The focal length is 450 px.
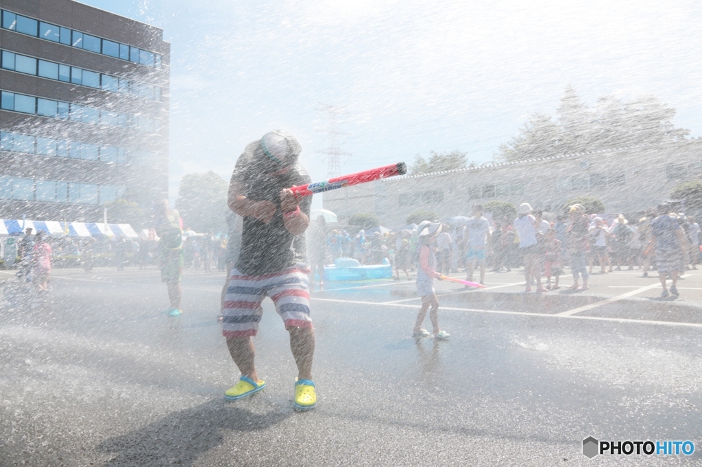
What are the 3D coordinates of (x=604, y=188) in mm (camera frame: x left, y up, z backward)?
(-8283, 1464, -14609)

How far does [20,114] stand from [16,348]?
3503 cm

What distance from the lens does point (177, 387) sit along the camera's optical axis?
307cm

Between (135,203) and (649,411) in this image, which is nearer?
(649,411)

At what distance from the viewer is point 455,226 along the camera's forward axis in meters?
14.1

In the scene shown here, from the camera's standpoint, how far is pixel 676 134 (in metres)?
5.90

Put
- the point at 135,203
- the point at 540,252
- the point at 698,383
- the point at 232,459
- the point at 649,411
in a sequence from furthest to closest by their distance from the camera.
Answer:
1. the point at 135,203
2. the point at 540,252
3. the point at 698,383
4. the point at 649,411
5. the point at 232,459

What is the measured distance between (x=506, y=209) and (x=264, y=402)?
11.7 m

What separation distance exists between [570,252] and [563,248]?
1081 millimetres

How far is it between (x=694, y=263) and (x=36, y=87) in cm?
3913

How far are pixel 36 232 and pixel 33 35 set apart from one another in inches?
1178

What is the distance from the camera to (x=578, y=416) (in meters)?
2.50

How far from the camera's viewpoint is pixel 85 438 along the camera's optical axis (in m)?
2.24

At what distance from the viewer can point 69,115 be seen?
13.2 m

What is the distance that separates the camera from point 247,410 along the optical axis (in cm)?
262

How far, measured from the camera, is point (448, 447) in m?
2.09

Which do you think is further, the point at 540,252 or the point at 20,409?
the point at 540,252

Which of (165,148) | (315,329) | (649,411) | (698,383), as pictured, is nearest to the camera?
(649,411)

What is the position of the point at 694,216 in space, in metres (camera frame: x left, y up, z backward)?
(-10.86, 0.55, -14.15)

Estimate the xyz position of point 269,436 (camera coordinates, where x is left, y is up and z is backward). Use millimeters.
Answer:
(411, -1021, -2250)

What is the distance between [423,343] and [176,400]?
2.49 m

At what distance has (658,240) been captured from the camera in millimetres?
7492

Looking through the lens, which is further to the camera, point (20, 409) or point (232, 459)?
point (20, 409)
